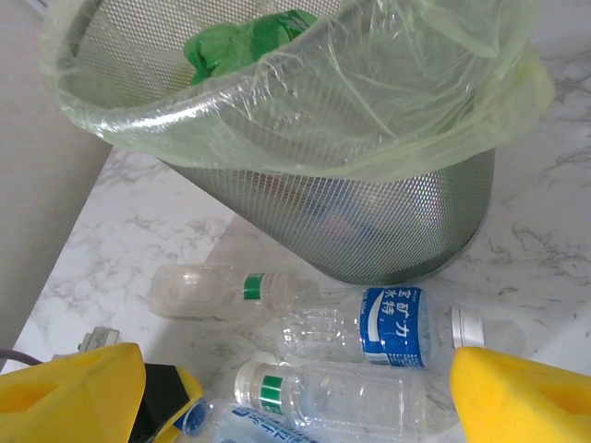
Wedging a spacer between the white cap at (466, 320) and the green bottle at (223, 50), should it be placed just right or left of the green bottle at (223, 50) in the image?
right
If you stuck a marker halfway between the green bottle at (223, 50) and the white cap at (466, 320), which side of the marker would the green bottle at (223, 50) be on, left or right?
left
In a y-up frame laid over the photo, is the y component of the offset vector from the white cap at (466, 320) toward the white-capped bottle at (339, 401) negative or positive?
negative
